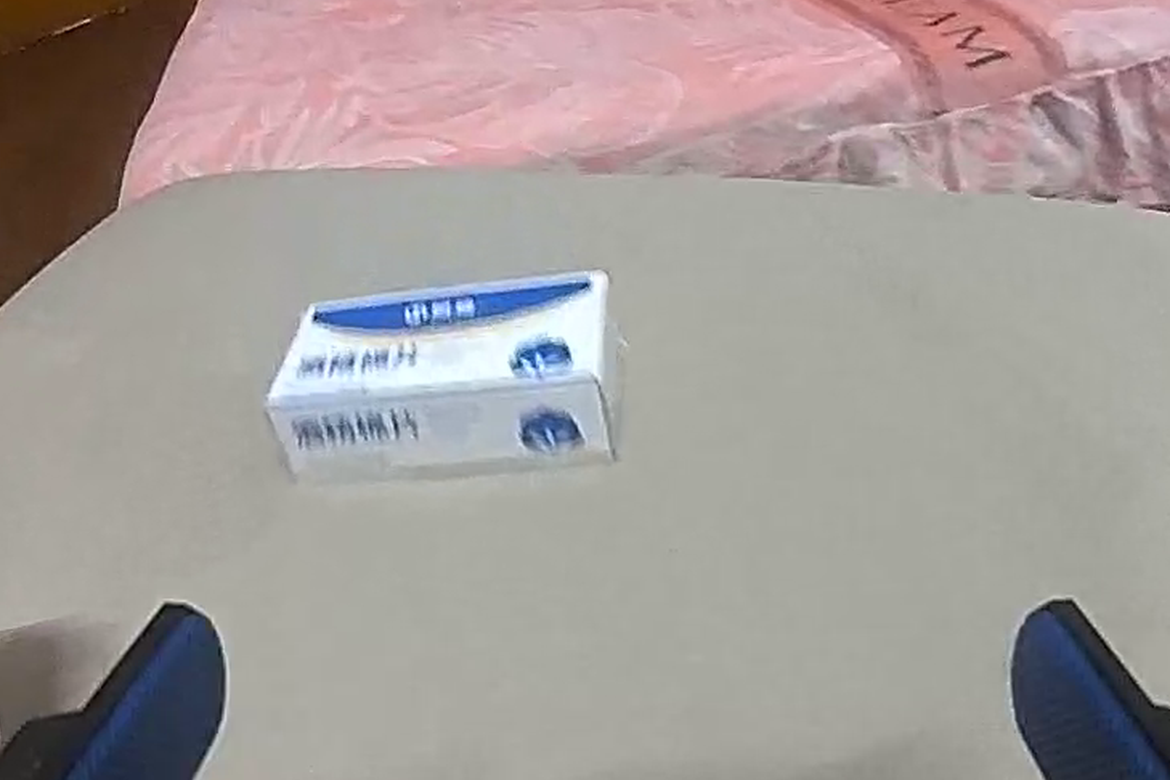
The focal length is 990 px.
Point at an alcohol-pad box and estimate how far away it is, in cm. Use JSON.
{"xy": [496, 371], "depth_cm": 27.7}
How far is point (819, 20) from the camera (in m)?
0.74
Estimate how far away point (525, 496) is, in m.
0.28
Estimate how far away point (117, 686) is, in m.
0.09
